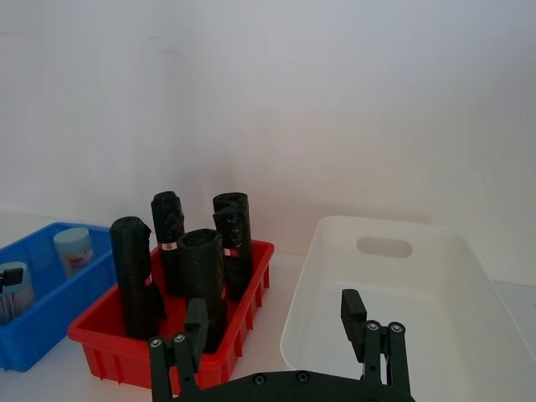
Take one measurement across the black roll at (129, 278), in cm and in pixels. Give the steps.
True size ≈ 3.8 cm
Endpoints: (117, 281), (151, 275)
Apparent size = √((151 - 117)² + (281 - 275)²) = 35 px
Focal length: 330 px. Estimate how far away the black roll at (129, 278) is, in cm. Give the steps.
Depth = focal length · true size / apparent size = 330 · 3.8 / 35 = 35.8 cm
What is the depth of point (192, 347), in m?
0.14
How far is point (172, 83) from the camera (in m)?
0.56
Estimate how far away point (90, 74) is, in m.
0.59
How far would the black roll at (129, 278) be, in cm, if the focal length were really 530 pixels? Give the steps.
Depth = focal length · true size / apparent size = 530 · 3.8 / 35 = 57.5 cm
